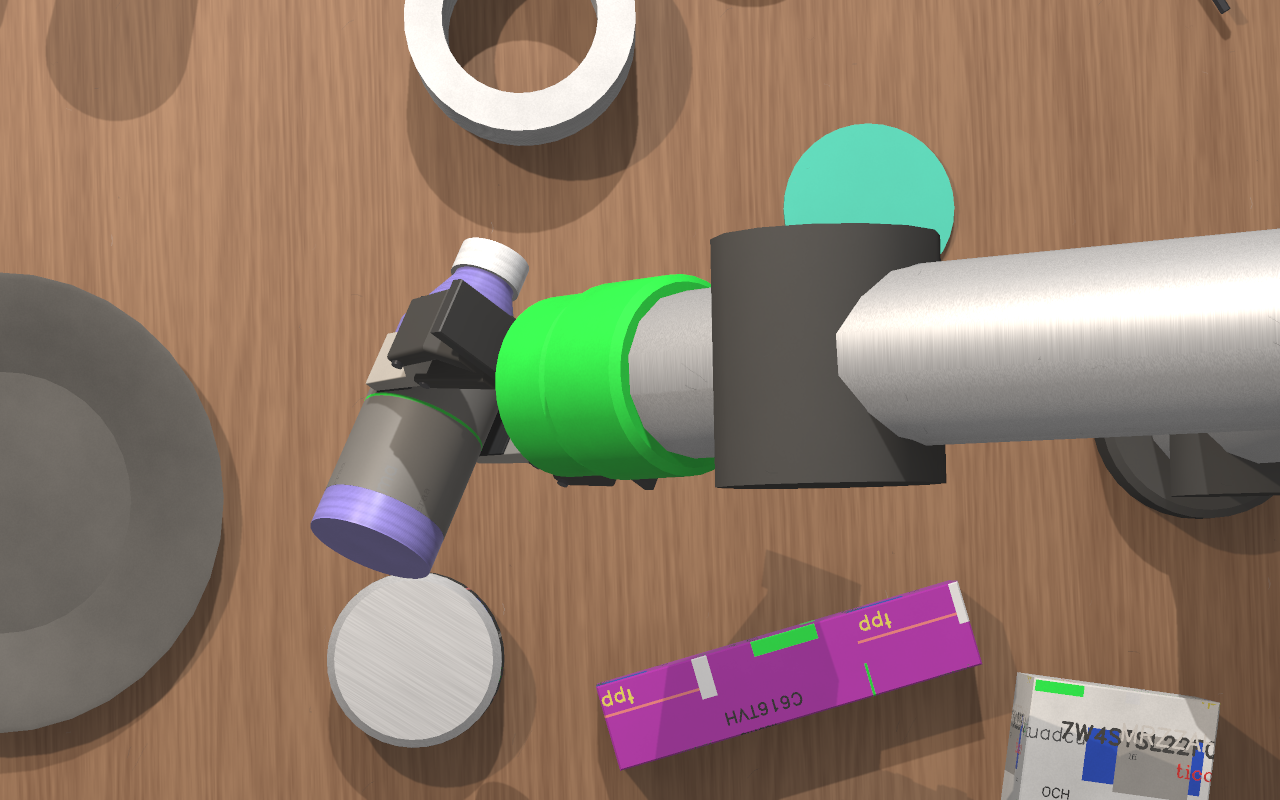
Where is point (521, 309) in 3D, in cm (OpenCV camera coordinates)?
(-5.9, -4.5, 133.6)

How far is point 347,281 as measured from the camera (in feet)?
4.384

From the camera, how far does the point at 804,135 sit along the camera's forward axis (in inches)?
52.81

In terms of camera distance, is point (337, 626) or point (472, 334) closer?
point (472, 334)

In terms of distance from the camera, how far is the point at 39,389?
132.9cm

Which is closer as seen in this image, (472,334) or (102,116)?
(472,334)

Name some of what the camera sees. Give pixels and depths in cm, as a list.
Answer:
- can (415, 659): 129.0 cm
- bottle (415, 448): 105.3 cm

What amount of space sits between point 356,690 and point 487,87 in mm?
299

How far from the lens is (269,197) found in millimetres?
1339

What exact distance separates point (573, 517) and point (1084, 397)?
0.532 m

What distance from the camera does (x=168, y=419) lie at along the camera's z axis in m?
1.318

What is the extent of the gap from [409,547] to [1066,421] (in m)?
0.306

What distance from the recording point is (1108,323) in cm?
81.8

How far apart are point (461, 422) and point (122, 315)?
0.316 meters

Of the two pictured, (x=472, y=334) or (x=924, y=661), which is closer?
(x=472, y=334)

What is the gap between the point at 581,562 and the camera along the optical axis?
1.328 m

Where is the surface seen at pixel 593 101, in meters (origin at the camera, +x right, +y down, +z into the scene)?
(-0.023, -0.145, 1.294)

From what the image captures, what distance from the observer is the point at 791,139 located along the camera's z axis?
1.341 metres
